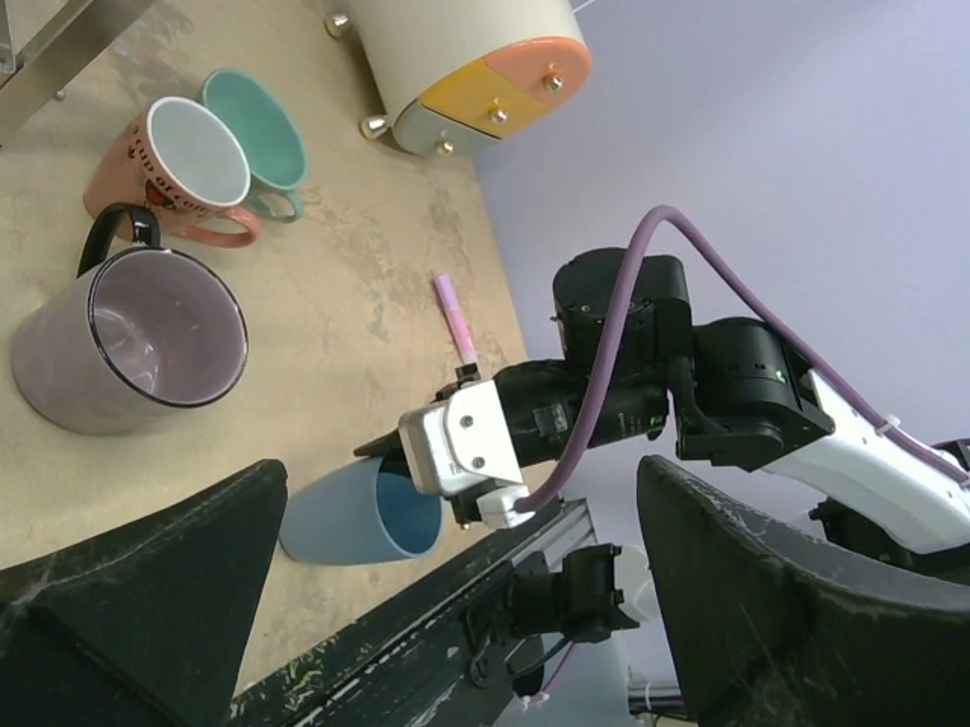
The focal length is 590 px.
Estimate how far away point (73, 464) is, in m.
0.33
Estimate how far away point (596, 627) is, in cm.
58.2
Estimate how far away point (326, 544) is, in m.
0.41
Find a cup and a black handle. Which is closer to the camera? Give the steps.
Cup: at (140, 344), depth ≈ 37.6 cm
Black handle: at (106, 226), depth ≈ 33.1 cm
Depths: 33.1 < 37.6
Closer: black handle
